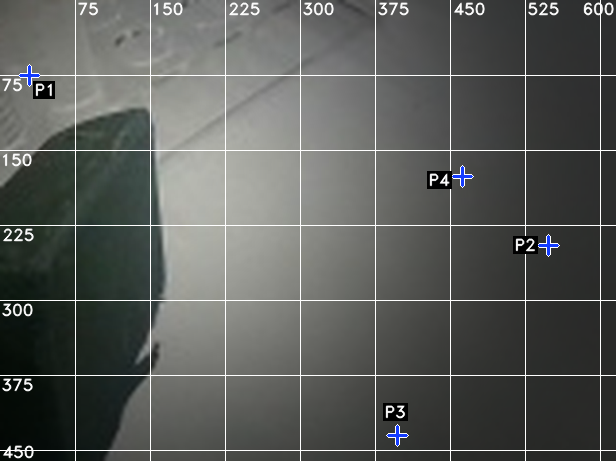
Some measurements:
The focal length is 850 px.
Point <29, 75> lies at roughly 21.0 cm from the camera.
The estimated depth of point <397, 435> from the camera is 19.1 cm.
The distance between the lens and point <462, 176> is 24.2 cm.
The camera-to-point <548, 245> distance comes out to 22.3 cm.
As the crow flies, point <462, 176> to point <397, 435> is 8.3 cm.
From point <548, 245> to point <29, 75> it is 14.0 cm.
